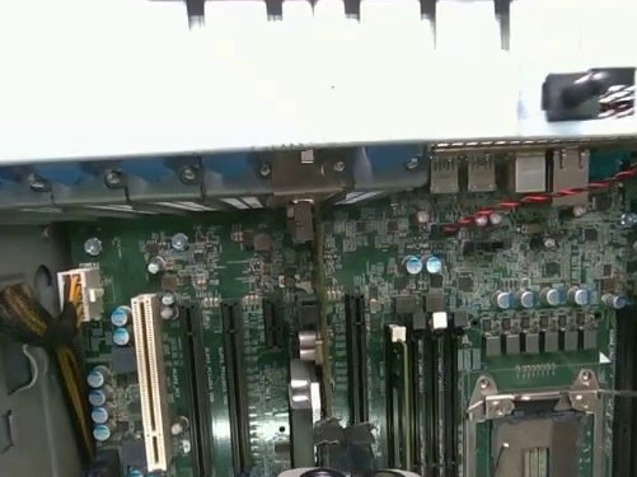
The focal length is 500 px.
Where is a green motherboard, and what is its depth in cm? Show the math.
Location: (460, 344)
Endpoints: (103, 391), (615, 345)
Size in the image = sqrt((615 - 103)^2 + (391 - 345)^2) = 514 px
True size: about 26.7 cm
Distance from the camera = focal length * true size / size in the image = 500 * 26.7 / 514 = 26.0 cm
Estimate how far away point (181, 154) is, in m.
0.10
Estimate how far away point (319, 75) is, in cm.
9.5
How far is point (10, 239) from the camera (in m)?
0.20
